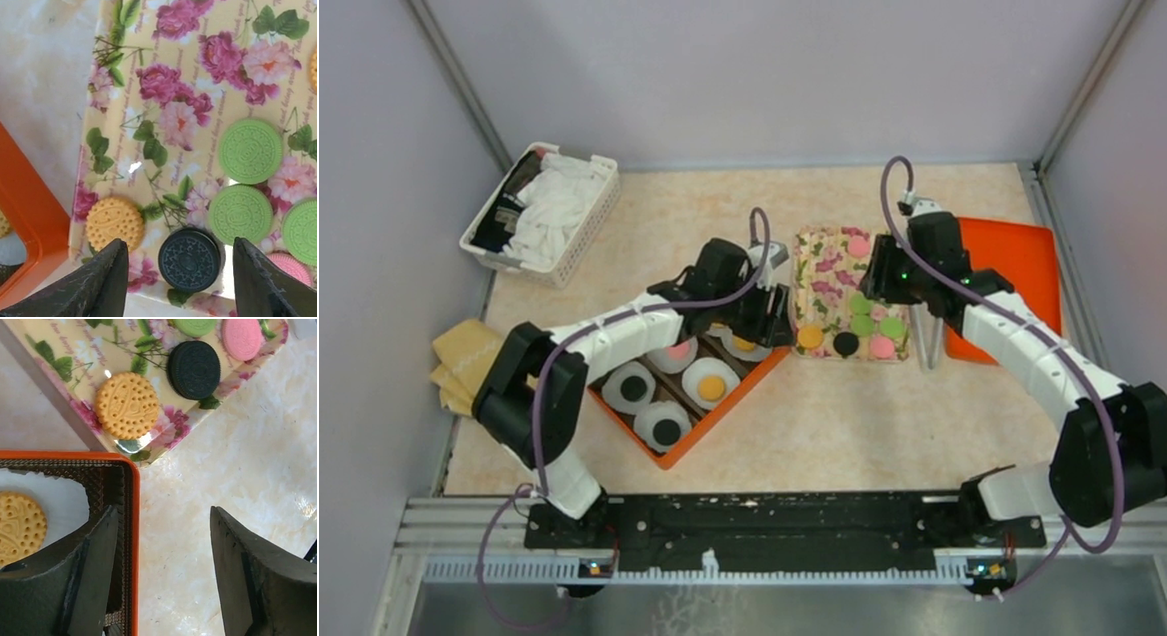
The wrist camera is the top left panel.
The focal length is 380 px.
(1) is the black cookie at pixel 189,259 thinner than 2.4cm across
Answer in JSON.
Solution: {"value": false}
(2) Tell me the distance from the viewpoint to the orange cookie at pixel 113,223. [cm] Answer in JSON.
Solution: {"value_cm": 29.4}
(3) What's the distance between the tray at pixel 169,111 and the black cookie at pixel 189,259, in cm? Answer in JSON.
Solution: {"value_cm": 11.0}
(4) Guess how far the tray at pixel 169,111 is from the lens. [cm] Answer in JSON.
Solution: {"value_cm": 28.5}
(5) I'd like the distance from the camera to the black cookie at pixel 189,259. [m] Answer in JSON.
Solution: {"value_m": 0.277}
